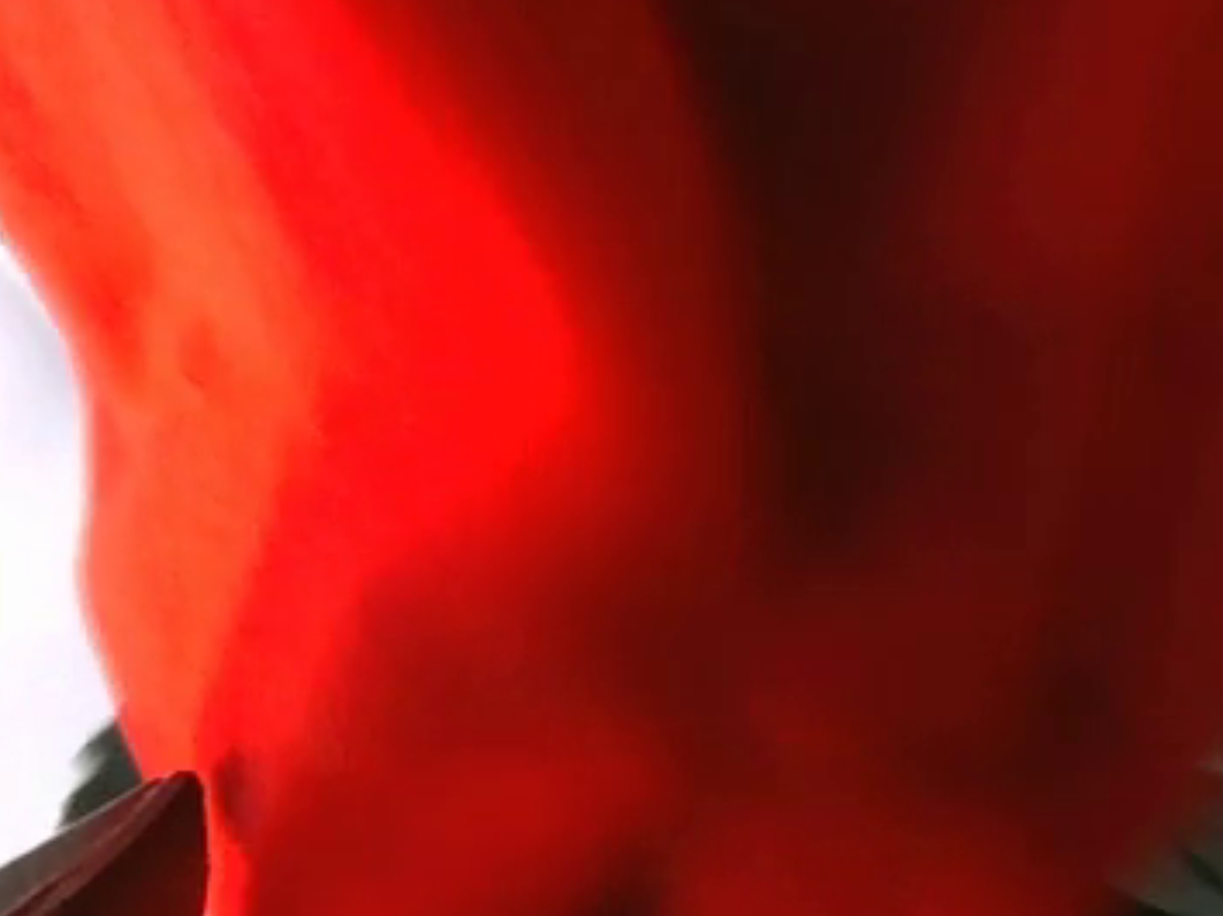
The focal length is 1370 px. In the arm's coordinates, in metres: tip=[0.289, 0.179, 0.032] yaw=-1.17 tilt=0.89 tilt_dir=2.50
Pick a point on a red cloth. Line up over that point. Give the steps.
Red cloth: at (741, 292)
Going straight down, the gripper lands at: (701, 643)
Error right in the picture ≈ -0.006 m, ignoring height (the point only appears right of the landing spot because of the viewpoint)
Error up in the picture ≈ 0.067 m
Picture right, in the arm's axes = (cos(yaw), sin(yaw)) = (cos(-1.17), sin(-1.17)) = (0.390, -0.921)
Picture up, in the arm's axes = (-sin(yaw), cos(yaw)) = (0.921, 0.390)
Move = error right × picture right + error up × picture up = -0.006 × (0.390, -0.921) + 0.067 × (0.921, 0.390) = (0.059, 0.032) m
Goal = tip + move = (0.289, 0.179) + (0.059, 0.032) = (0.348, 0.211) m
Distance to move = √(0.059² + 0.032²) = 0.067 m
Lined up to begin with (within 0.02 m)? 0.067 ≥ 0.02, so no
